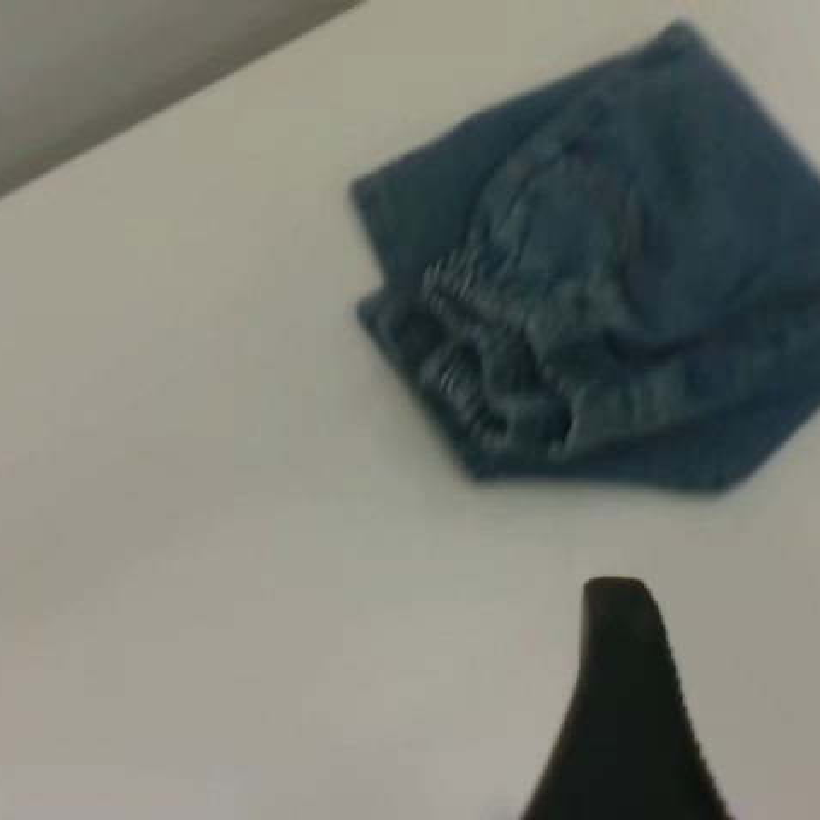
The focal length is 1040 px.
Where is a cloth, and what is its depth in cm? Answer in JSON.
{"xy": [629, 291], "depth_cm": 59.6}
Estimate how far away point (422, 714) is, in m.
0.535
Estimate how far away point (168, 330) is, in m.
0.618
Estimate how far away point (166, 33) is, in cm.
67.6
